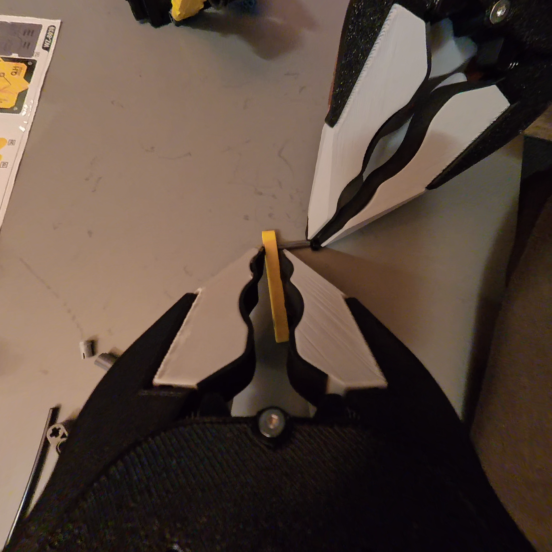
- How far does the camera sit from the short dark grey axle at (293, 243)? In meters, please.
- 0.156 meters
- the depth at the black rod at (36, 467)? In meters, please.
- 0.119 meters
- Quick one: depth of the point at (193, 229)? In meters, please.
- 0.156 meters
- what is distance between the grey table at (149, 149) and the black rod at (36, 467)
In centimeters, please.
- 19.8 centimeters
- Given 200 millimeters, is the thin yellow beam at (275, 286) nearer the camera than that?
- yes
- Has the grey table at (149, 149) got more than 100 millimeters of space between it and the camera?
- yes
